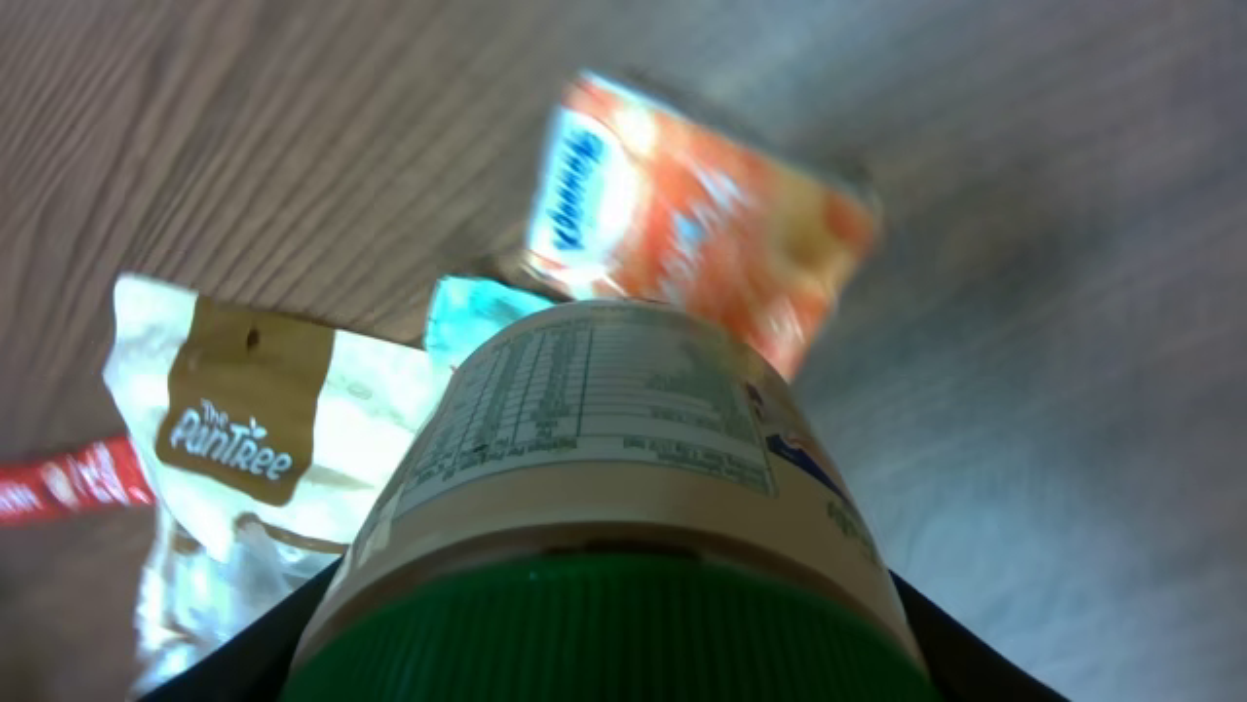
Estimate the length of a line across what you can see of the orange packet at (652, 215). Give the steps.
Physical size ≈ 7.7 cm
Endpoints: (544, 167), (836, 297)
Size in pixels = √((836 - 544)² + (297 - 167)²) = 320 px
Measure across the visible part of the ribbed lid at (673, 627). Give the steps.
Physical size ≈ 5.1 cm
Endpoints: (347, 627), (871, 627)
Size in pixels = 871 - 347 = 524 px
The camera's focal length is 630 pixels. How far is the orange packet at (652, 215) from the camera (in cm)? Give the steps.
Distance from the camera = focal length × physical size / size in pixels = 630 × 7.7 / 320 = 15.2 cm
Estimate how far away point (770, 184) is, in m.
0.140
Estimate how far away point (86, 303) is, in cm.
26.9
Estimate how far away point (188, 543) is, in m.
0.270
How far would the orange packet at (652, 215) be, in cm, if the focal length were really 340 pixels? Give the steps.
Distance from the camera = focal length × physical size / size in pixels = 340 × 7.7 / 320 = 8.2 cm
